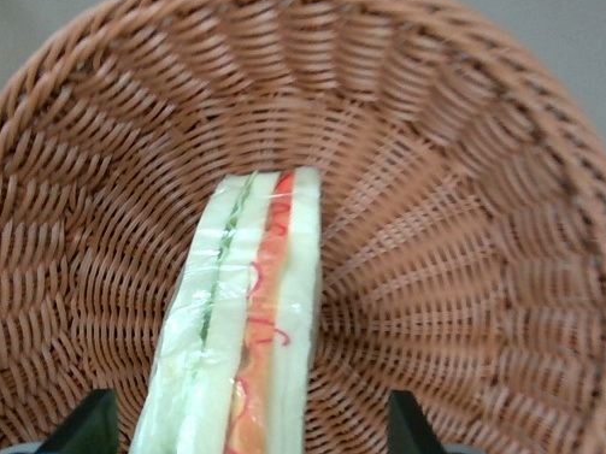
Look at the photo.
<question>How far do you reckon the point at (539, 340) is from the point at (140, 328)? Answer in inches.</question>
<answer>It's about 7.6 in.</answer>
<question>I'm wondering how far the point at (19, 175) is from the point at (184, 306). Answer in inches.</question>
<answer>About 4.2 in apart.</answer>
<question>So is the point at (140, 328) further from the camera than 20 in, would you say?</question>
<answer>no</answer>
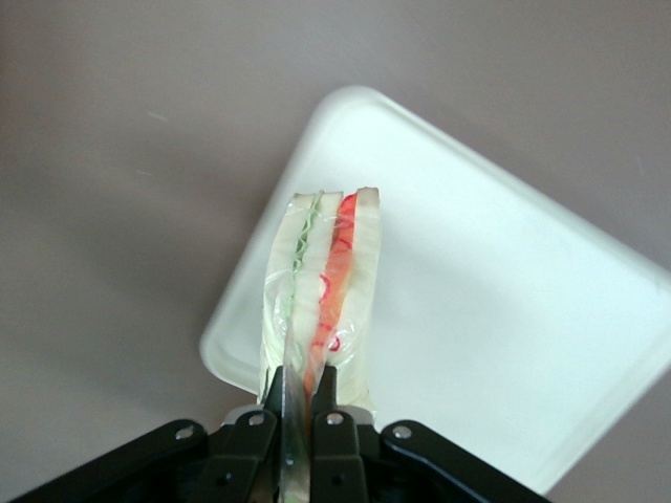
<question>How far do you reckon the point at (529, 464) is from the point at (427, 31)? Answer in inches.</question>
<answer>It's about 16.3 in.</answer>
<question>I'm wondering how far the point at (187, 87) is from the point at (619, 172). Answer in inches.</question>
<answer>About 13.1 in apart.</answer>
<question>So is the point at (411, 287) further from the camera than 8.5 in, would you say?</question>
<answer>yes</answer>
